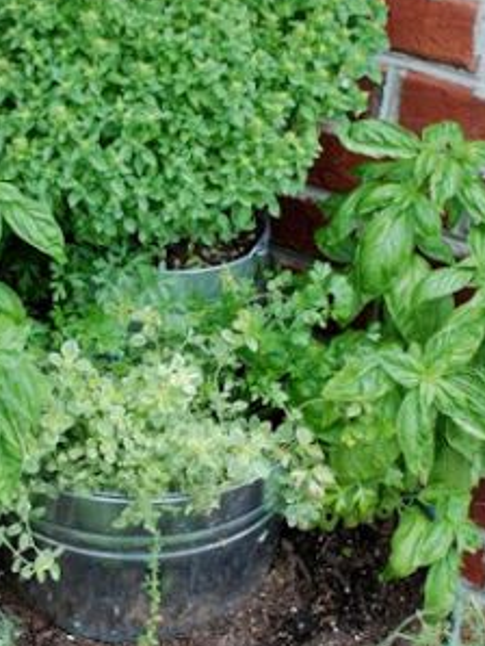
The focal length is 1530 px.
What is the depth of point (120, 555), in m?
1.63
